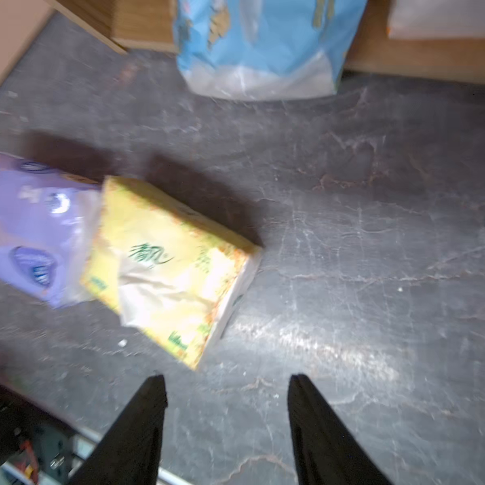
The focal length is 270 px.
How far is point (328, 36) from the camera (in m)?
0.133
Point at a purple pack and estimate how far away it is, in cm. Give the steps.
Position in the image: (32, 206)
Edges: (25, 291), (37, 162)
Apparent size = sqrt((37 - 25)**2 + (291 - 162)**2) = 130 px
Real size ~ 11.0 cm
Distance from the camera = focal length * real size / apparent size = 270 * 11.0 / 130 = 22.8 cm
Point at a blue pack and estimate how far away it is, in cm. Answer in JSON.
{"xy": [258, 49], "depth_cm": 14.4}
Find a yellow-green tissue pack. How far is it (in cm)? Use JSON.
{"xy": [172, 268], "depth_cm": 18.9}
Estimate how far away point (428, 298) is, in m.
0.183
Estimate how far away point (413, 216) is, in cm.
18.1
